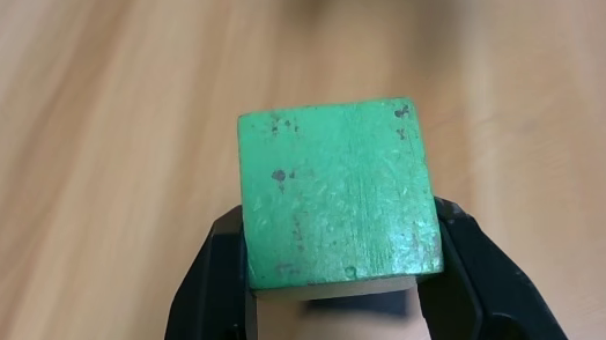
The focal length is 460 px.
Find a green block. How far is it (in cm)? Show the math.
Location: (338, 206)
Endpoints: (243, 209), (430, 190)
Apparent size = √((430 - 243)² + (209 - 190)²) = 188 px
Real size ≈ 4.3 cm
Depth = focal length × real size / apparent size = 460 × 4.3 / 188 = 10.5 cm
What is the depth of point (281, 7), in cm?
29.7
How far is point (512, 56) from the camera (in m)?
0.262
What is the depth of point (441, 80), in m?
0.260
